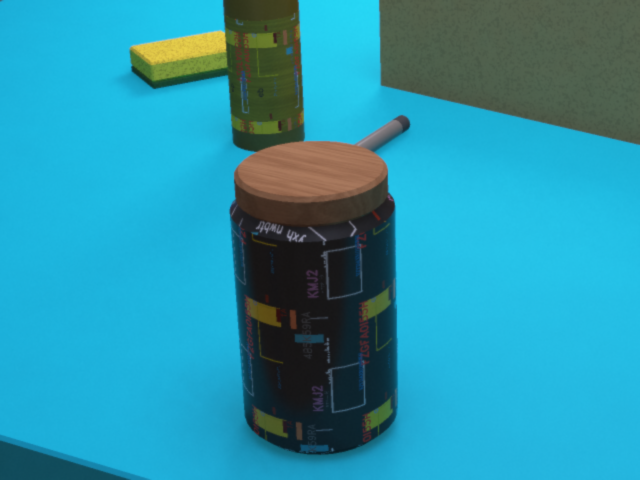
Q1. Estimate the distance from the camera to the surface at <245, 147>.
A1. The camera is 102 cm from the surface at <245, 147>.

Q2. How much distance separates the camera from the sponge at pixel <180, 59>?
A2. Around 117 cm.

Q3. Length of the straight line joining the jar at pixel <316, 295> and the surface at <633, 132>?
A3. Roughly 48 cm.

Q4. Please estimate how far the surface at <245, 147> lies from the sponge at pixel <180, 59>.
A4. About 18 cm apart.

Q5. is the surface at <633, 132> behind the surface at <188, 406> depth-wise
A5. Yes.

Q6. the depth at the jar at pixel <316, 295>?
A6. It's about 61 cm away.

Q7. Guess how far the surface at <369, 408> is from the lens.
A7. I'd estimate 64 cm.

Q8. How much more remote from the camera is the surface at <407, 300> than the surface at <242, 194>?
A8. Roughly 18 cm.

